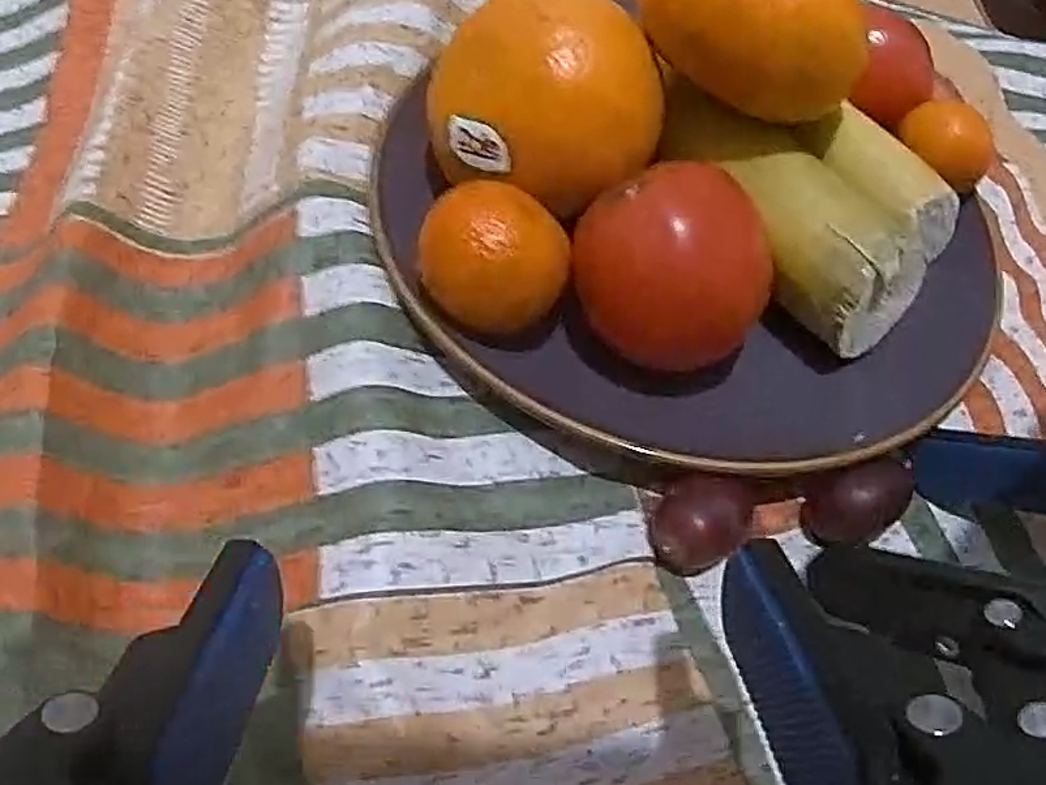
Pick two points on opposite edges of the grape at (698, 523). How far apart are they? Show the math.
Actual size ≈ 2.2 cm
Edge pixels: (685, 574), (711, 475)
Apparent size = √((711 − 685)² + (574 − 475)²) = 102 px
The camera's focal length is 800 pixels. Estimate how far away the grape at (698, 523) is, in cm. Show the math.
Depth = focal length × actual size ÷ apparent size = 800 × 2.2 ÷ 102 = 17.3 cm
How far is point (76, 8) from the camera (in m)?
0.264
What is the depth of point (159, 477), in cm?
17.6
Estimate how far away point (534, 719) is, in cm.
14.7
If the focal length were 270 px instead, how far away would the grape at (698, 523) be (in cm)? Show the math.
Depth = focal length × actual size ÷ apparent size = 270 × 2.2 ÷ 102 = 5.8 cm
